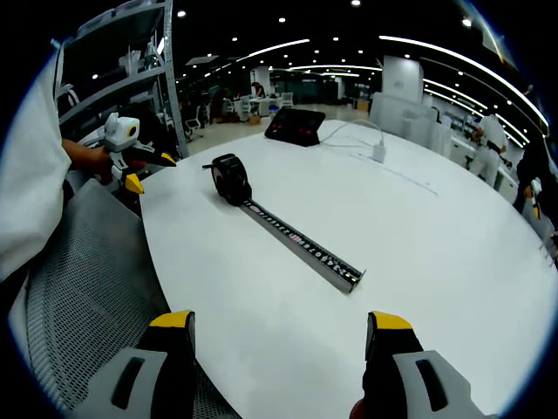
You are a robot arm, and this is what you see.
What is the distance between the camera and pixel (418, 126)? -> 75.2 cm
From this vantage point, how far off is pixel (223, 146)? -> 67.1 cm
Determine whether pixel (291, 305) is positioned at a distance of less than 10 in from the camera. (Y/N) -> Y
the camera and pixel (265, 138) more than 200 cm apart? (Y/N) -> N
